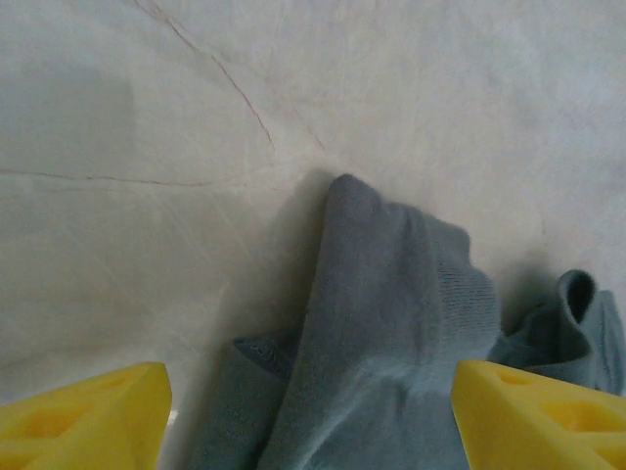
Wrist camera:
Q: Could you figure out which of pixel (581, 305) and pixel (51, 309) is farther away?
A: Pixel (581, 305)
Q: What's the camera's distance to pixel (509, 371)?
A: Around 0.082 metres
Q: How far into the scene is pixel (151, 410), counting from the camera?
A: Around 0.083 metres
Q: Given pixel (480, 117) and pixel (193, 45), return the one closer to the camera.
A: Pixel (193, 45)
